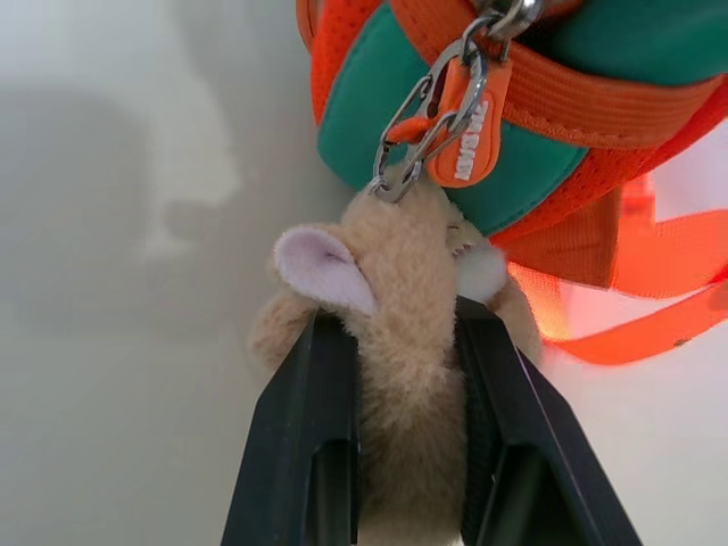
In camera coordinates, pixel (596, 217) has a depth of 109 mm.
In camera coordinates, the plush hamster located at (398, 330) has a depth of 71 mm.
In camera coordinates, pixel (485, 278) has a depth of 95 mm.
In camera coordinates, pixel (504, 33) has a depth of 65 mm.
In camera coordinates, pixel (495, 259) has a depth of 98 mm.
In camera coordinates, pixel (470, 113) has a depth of 68 mm.
